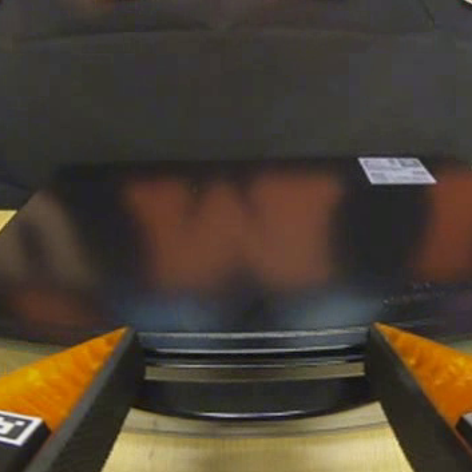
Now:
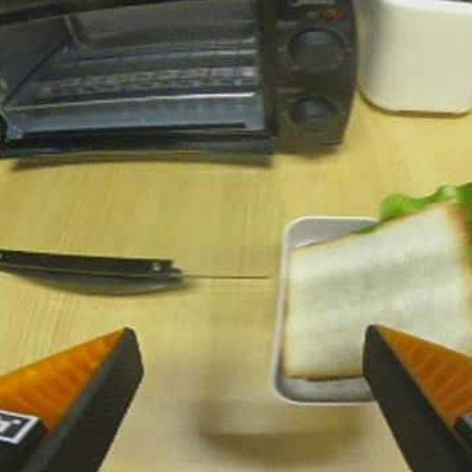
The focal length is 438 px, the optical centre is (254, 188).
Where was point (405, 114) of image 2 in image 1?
out of view
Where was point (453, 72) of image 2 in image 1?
out of view
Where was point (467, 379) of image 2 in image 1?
on the gripper
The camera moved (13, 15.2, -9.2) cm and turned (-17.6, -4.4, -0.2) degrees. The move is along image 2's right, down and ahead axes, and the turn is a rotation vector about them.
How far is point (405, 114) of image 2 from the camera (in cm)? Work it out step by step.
Match in image 1: out of view, so can't triangulate
Depth: about 43.9 cm
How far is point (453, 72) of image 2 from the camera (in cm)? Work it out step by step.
Match in image 1: out of view, so can't triangulate
Depth: about 38.3 cm
